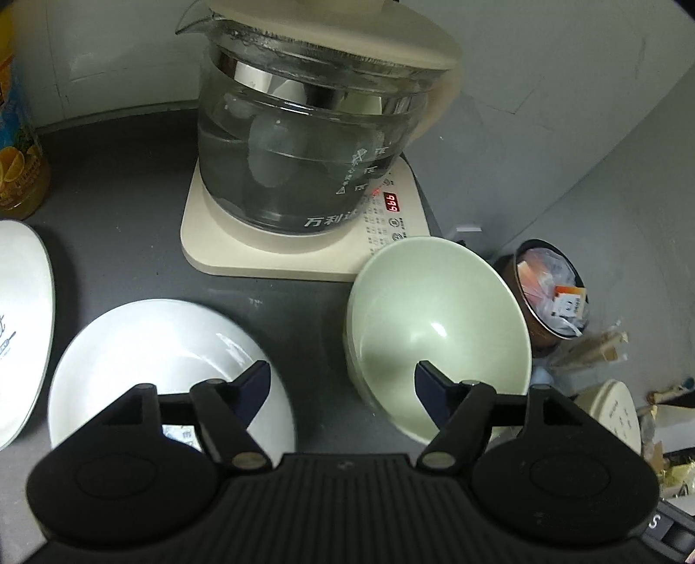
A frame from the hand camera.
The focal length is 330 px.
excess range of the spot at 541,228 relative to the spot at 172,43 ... 0.545 m
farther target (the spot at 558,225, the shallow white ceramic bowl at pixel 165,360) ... the spot at 558,225
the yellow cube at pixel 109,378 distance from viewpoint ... not in view
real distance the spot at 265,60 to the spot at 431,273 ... 0.186 m
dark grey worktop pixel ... 130,182
